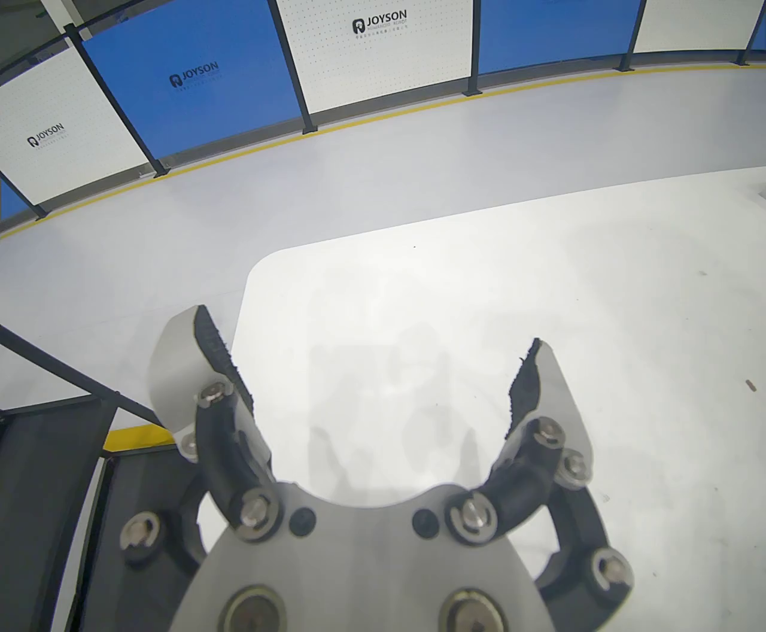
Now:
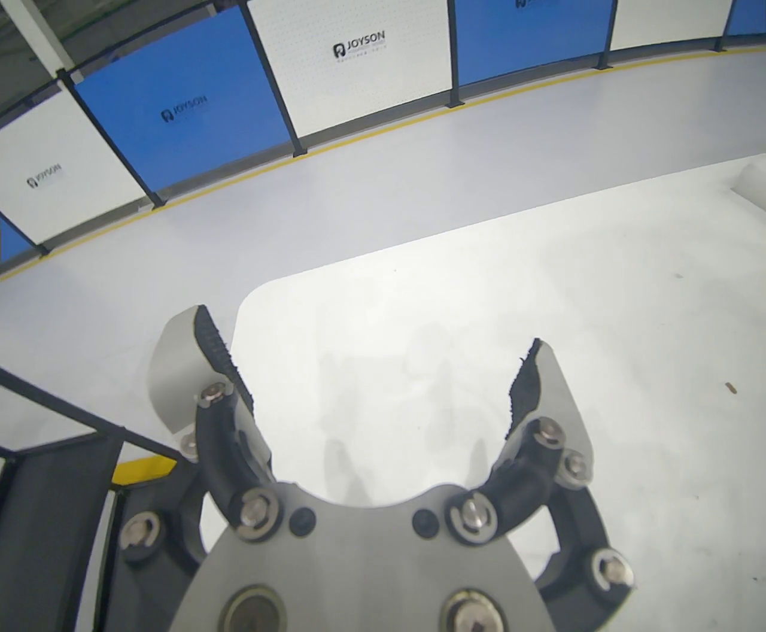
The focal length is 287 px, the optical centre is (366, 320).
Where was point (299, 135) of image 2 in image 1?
[310, 111]
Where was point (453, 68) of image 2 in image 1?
[473, 55]
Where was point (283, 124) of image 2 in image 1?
[295, 99]
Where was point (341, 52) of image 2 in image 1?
[360, 28]
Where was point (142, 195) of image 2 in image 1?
[145, 162]
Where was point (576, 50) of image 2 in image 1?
[599, 49]
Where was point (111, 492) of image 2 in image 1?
[101, 459]
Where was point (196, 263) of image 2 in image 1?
[197, 234]
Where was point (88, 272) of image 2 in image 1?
[85, 236]
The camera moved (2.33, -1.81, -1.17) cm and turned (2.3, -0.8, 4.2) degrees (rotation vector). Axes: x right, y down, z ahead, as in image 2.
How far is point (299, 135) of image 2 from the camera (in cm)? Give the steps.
In image 1: (310, 111)
Lens distortion: small
Corrected for the turn = (310, 111) rotated by (-2.3, 0.8, -4.2) degrees = (301, 133)
Parallax in x = 301 - 299 = 2 px, too small to triangulate
Estimated depth: about 252.8 cm
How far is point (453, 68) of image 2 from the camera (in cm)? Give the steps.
In image 1: (473, 55)
Lens distortion: too large to triangulate
Estimated depth: about 226.9 cm
